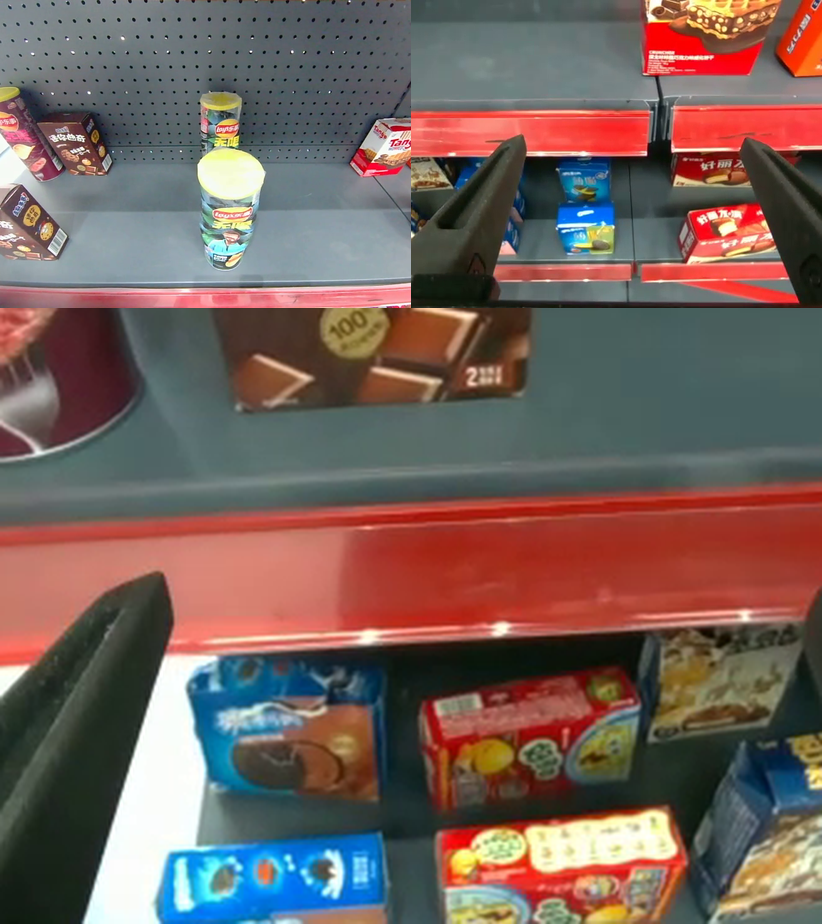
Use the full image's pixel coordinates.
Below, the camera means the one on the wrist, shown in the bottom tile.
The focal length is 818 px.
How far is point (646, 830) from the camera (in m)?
0.51
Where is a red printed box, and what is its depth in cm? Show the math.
Location: (527, 736)
Edge pixels: (426, 758), (635, 718)
Apparent size = √((635 - 426)² + (758 - 718)²) = 213 px
Real size ≈ 15.0 cm
Distance = focal length · real size / apparent size = 818 · 15.0 / 213 = 57.6 cm
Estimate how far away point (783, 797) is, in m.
0.45
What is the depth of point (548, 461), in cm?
23.3
